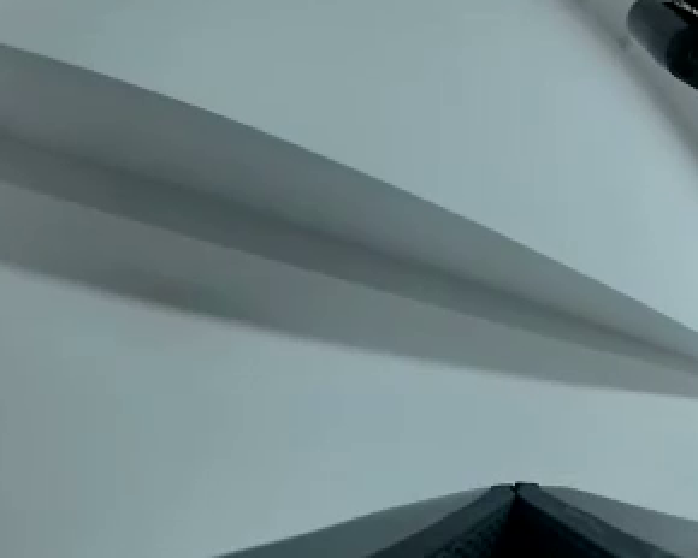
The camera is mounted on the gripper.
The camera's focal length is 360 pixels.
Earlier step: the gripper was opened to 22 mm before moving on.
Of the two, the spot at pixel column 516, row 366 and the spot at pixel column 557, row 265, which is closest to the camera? spot at pixel column 557, row 265
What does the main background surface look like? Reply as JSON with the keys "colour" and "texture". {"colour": "pale grey-blue", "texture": "smooth"}
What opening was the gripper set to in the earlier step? 22 mm
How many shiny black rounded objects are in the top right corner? There is one shiny black rounded object in the top right corner.
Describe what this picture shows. A dark, pointed gripper is at the bottom edge in front of a smooth pale surface crossed by a long grey diagonal band, with part of a shiny black object in the top right corner.
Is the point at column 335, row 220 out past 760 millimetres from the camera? No.
